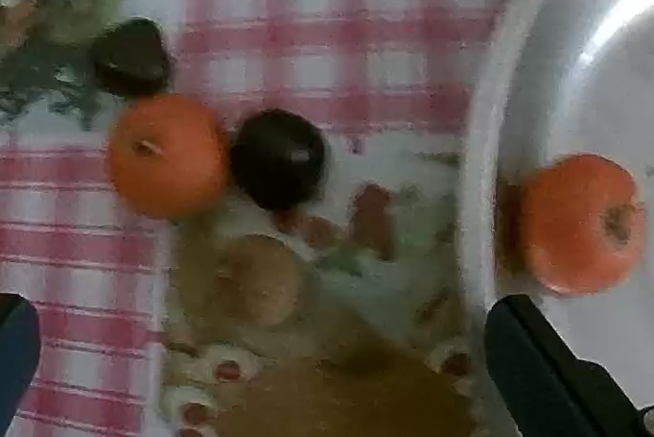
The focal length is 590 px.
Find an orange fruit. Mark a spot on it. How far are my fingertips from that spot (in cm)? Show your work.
Where the fingertips would meet: at (263, 301), depth ≈ 12.9 cm
Orange fruit: at (167, 152), depth ≈ 15.5 cm
Forward = object depth − fingertip depth = 15.5 − 12.9 = 2.6 cm
Right of the fingertips ≈ -2.5 cm
Down from the fingertips ≈ -3.3 cm
Total distance = √(forward² + right² + down²) = √(2.6² + (-2.5)² + (-3.3)²) = 4.9 cm
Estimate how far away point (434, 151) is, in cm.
16.7
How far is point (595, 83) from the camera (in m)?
0.159
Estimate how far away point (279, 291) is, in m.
0.144
